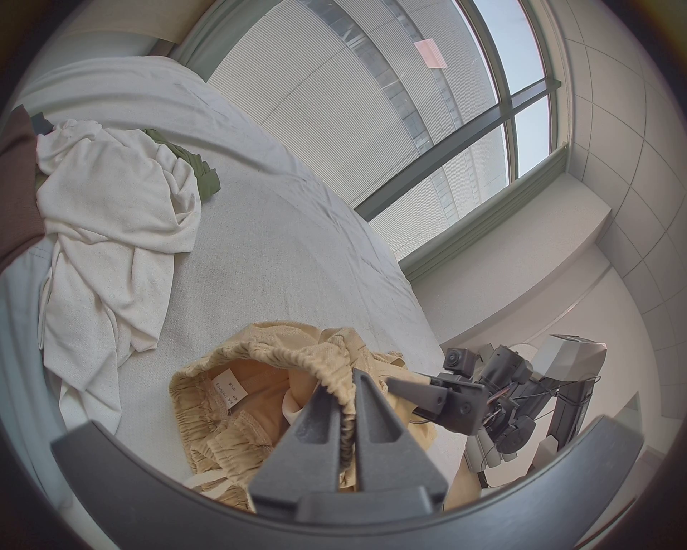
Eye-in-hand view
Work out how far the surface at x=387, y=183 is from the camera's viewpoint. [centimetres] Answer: 136.0 cm
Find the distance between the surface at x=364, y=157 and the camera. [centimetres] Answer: 117.1 cm
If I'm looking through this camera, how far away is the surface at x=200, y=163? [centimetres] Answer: 19.9 cm
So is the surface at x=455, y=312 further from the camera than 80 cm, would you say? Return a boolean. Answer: True
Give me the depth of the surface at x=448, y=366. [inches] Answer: 7.6 in
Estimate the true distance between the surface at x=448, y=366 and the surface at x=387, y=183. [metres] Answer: 1.454 m
